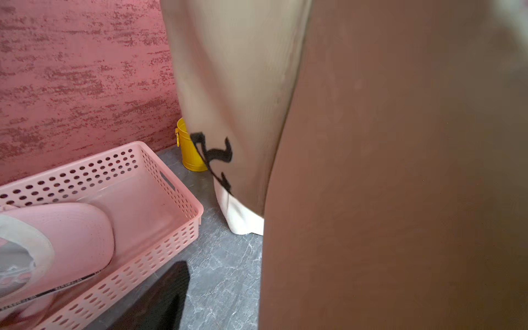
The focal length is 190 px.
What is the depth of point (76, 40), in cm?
32.8
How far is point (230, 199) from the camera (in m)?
0.38
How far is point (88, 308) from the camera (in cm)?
24.7
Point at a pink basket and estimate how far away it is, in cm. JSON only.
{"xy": [159, 183], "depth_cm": 43.3}
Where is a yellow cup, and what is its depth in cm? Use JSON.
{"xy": [187, 148], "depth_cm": 47.0}
